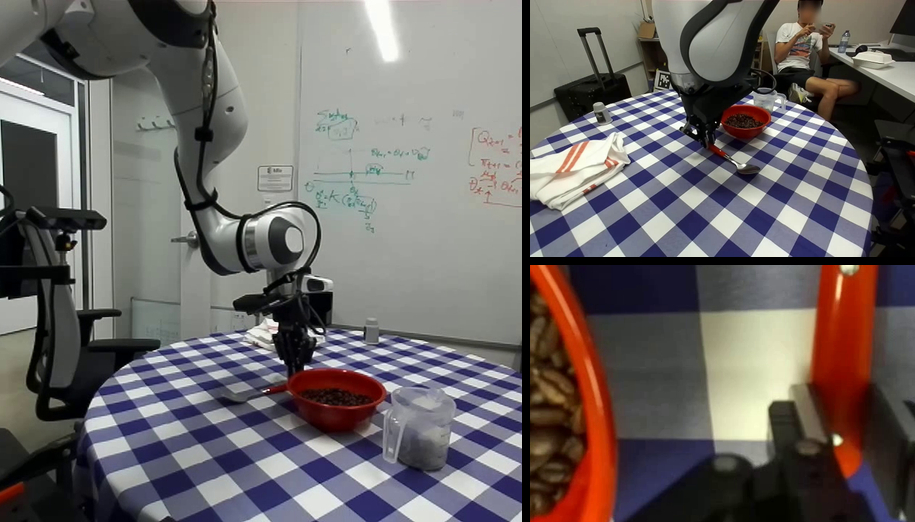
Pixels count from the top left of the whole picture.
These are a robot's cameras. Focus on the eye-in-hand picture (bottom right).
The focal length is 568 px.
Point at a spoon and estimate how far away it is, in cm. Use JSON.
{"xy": [847, 305], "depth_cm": 15.6}
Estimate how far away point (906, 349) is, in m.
0.167
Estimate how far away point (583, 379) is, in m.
0.135
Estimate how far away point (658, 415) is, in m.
0.190
